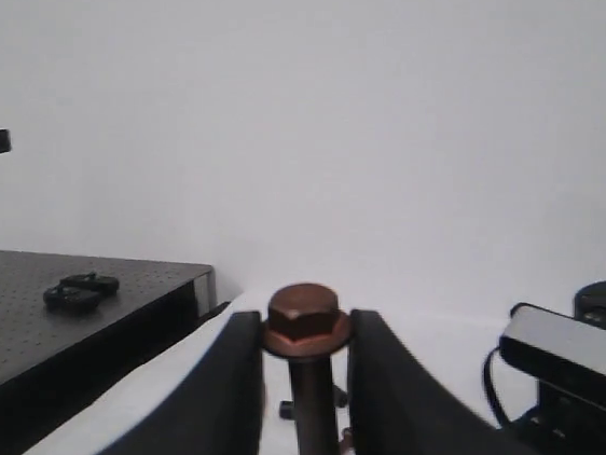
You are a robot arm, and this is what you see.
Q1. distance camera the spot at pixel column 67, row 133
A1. Close to 108.8 cm.

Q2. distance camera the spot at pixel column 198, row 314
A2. Close to 95.4 cm.

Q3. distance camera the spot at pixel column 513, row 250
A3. Close to 80.1 cm.

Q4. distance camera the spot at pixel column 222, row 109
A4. Close to 93.5 cm.

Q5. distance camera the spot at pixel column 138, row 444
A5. Close to 6.9 cm.

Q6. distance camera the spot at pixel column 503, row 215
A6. Close to 79.5 cm.

